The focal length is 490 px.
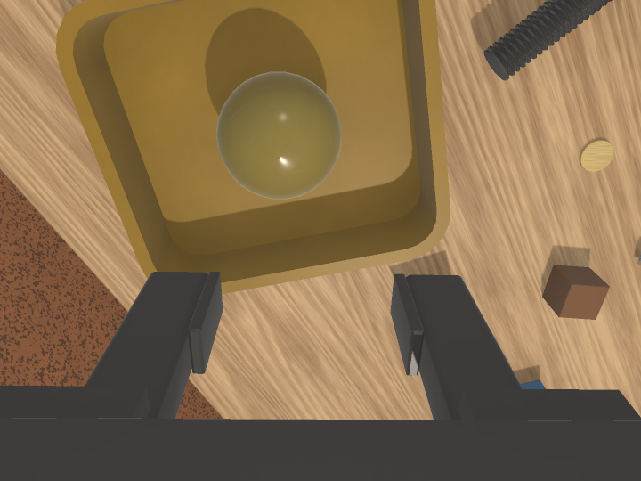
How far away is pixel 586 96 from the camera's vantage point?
11.08 inches

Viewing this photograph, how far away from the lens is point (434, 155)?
0.249m

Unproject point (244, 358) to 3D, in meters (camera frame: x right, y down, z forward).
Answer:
(-0.055, 0.085, 0.356)

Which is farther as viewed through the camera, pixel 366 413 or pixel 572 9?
pixel 366 413

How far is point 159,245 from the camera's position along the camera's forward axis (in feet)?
0.936

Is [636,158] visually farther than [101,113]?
Yes

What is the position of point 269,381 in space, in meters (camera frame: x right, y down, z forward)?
(-0.038, 0.105, 0.367)

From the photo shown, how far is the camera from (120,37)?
25.5 centimetres

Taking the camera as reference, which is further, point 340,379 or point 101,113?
point 340,379

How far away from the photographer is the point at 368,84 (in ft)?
0.887

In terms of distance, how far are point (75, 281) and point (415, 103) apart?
2.253 ft

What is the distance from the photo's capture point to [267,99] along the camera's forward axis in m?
0.220

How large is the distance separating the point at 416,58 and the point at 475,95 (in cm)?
5.4

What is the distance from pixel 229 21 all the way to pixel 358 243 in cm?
13.8

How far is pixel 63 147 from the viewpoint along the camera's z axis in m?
0.282

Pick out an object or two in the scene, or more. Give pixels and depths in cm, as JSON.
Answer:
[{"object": "coin", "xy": [596, 155], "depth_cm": 29.5}, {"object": "cube", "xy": [575, 292], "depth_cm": 31.1}, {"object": "tray", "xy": [178, 94], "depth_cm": 26.9}, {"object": "ball", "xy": [279, 135], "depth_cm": 21.9}]

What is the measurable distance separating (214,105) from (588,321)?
0.969 feet

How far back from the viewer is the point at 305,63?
264 millimetres
